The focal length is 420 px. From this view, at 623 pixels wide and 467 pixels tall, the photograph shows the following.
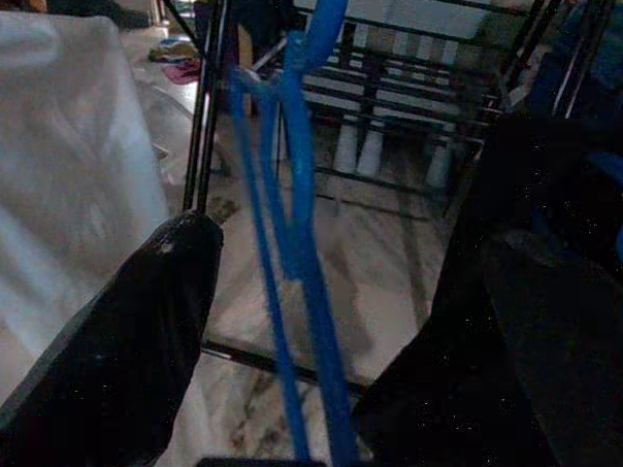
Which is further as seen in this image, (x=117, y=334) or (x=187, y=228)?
(x=187, y=228)

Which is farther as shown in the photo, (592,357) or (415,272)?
(415,272)

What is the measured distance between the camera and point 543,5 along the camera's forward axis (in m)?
0.785

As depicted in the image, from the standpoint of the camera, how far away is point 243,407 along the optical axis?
2.554ft

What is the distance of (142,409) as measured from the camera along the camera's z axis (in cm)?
6.7

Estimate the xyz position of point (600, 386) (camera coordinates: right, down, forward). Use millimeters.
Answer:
(46, 24, 65)

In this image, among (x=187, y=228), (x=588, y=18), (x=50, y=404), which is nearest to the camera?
(x=50, y=404)

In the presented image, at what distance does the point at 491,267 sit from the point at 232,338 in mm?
813

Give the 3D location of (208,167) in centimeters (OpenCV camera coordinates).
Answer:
(-18.7, -12.1, 76.3)

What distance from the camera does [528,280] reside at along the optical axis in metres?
0.083

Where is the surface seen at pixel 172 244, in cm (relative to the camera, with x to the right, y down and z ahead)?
(-2.7, 0.2, 8.1)

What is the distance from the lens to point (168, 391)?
74 mm

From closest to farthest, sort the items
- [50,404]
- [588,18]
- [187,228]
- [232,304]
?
1. [50,404]
2. [187,228]
3. [588,18]
4. [232,304]

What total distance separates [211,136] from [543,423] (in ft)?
2.385

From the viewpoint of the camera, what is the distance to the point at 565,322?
7.3 cm

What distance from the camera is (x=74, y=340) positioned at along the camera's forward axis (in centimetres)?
6.2

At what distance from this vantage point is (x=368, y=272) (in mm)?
1030

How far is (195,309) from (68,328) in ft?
0.075

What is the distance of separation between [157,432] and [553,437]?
0.066 m

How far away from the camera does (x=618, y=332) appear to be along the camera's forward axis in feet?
0.219

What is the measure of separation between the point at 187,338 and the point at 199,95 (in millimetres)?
676

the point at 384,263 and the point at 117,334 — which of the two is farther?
the point at 384,263
